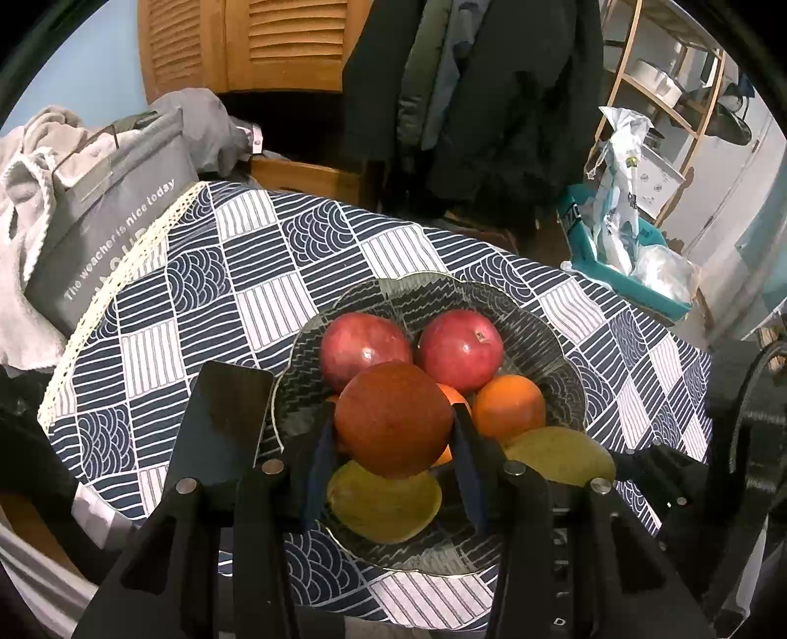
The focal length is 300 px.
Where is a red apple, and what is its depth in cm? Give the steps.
Pixel: (460, 347)
Edge pixels: (425, 328), (496, 370)
Apparent size = √((496 − 425)² + (370 − 328)²) = 82 px
True size ≈ 6.5 cm
Depth = focal length × true size ÷ apparent size = 300 × 6.5 ÷ 82 = 23.8 cm
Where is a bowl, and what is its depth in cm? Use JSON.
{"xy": [449, 546], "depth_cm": 18.0}
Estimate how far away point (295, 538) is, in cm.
16.9
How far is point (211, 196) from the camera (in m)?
0.328
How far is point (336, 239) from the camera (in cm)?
31.9
